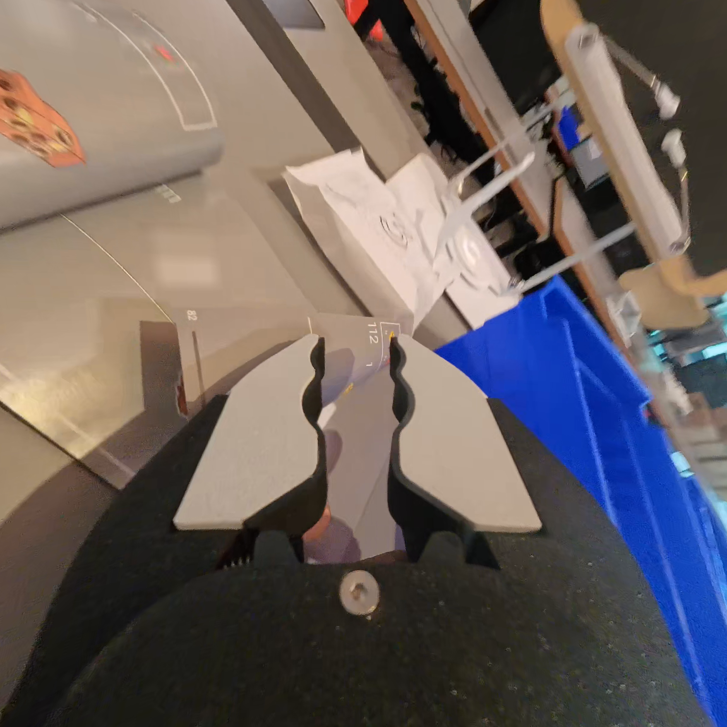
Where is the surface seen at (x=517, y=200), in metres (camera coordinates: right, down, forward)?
(0.641, -0.679, 1.401)

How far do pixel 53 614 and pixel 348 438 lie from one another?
14.4cm

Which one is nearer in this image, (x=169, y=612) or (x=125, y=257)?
(x=169, y=612)

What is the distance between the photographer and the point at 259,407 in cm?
8.9

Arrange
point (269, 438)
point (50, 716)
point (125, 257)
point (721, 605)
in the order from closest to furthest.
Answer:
1. point (50, 716)
2. point (269, 438)
3. point (125, 257)
4. point (721, 605)

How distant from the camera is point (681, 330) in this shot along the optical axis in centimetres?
226.5

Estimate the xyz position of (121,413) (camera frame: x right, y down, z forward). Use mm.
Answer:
(-87, 18, 118)

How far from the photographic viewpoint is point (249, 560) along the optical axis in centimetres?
6.6

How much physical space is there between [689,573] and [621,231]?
1.013 feet

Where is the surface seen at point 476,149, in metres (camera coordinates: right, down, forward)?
(0.467, -0.891, 1.394)

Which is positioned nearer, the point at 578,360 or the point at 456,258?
the point at 578,360

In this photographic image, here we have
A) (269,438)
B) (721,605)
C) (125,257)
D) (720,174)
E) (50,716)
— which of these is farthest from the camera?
(720,174)

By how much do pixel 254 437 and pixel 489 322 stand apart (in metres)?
0.20

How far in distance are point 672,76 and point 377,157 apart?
24.1cm

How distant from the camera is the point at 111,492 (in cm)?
11.3

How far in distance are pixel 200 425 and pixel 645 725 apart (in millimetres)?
89

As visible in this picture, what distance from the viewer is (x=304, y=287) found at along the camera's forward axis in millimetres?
201

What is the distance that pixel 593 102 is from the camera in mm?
285

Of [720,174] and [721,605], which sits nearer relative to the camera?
[721,605]

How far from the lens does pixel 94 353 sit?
0.383 ft

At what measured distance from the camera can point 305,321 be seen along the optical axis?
0.447 feet

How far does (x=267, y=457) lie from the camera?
0.07 m

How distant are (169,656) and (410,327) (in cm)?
19.8
